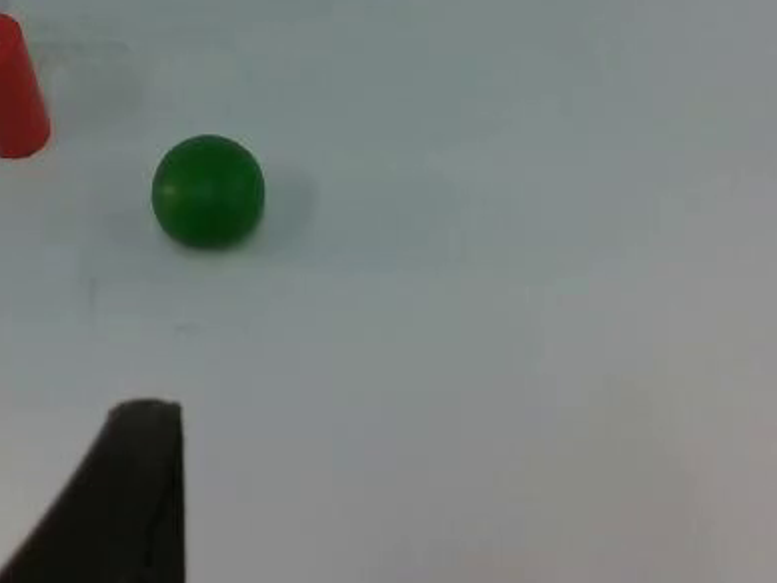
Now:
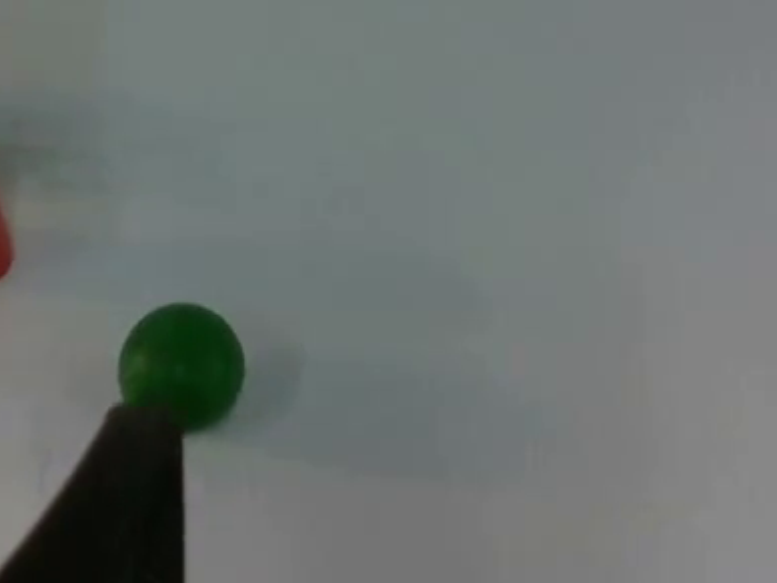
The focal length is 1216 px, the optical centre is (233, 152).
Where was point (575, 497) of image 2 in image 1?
[576, 279]
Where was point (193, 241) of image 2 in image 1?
[212, 106]
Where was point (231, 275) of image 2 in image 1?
[248, 130]
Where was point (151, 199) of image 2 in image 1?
[171, 76]
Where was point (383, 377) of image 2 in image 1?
[393, 199]
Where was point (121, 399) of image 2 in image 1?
[155, 226]
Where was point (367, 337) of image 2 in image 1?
[376, 169]
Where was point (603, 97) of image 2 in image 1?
out of view
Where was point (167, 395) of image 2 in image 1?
[196, 211]
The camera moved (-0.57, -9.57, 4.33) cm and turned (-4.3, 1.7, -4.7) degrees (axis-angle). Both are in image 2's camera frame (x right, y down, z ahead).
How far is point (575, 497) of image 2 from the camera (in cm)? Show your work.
In image 1: (576, 279)
Lens distortion: small
With the camera's turn undone = (576, 279) rotated by (4.3, -1.7, 4.7) degrees = (528, 213)
Disparity in y = 213 - 497 = -284 px
Pixels from centre = 213 - 152 = 61 px
Depth = (focal length * move down - pixels from centre * move ahead) / disparity = (1216 * (-9.57) - 61 * 4.33) / (-284) = (-11637.12 - 264.13) / (-284) = -11901.25 / (-284) = 41.9 cm
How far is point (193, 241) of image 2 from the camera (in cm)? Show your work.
In image 1: (212, 106)
Lens distortion: small
With the camera's turn undone = (212, 106) rotated by (4.3, -1.7, 4.7) degrees = (183, 11)
Disparity in y = 11 - 241 = -230 px
Pixels from centre = 11 - 152 = -141 px
Depth = (focal length * move down - pixels from centre * move ahead) / disparity = (1216 * (-9.57) - (-141) * 4.33) / (-230) = (-11637.12 - (-610.53)) / (-230) = -11026.59 / (-230) = 47.9 cm
